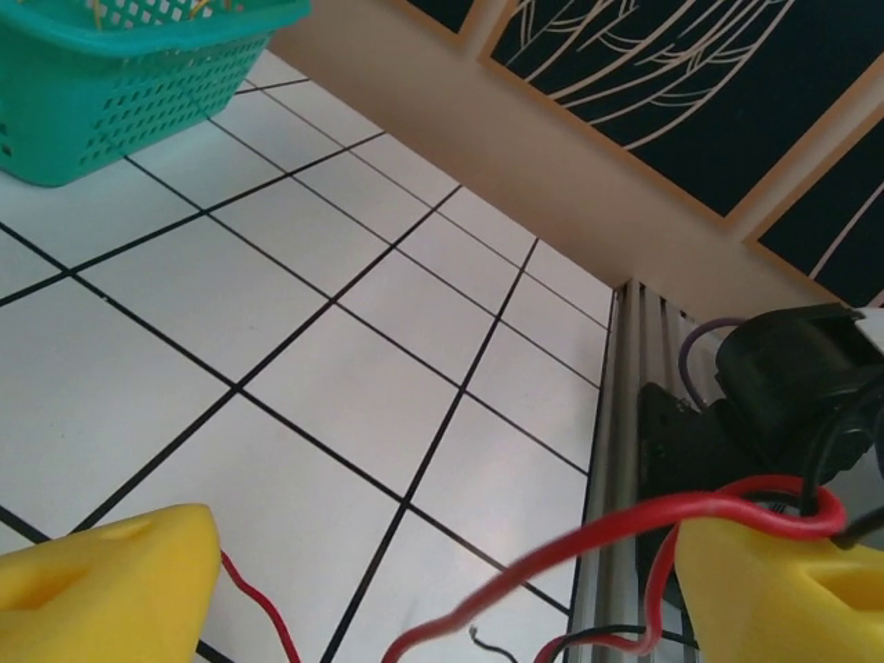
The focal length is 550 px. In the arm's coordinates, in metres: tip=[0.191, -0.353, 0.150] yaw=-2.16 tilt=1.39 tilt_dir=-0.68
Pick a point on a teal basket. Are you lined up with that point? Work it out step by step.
Teal basket: at (90, 95)
Where the gripper would land, going straight down: below the image
Error right in the image: about -0.156 m
Error up in the image: about 0.215 m
Image right, in the arm's axes = (cos(yaw), sin(yaw)) = (cos(-2.16), sin(-2.16)) = (-0.556, -0.831)
Image up, in the arm's axes = (-sin(yaw), cos(yaw)) = (0.831, -0.556)
Move = error right * image right + error up * image up = -0.156 * (-0.556, -0.831) + 0.215 * (0.831, -0.556) = (0.265, 0.010) m
New position = tip + move = (0.191, -0.353) + (0.265, 0.010) = (0.456, -0.343) m
Distance to move = sqrt(0.265^2 + 0.010^2) = 0.265 m
Lined up (within 0.02 m)? 0.265 >= 0.02, so no
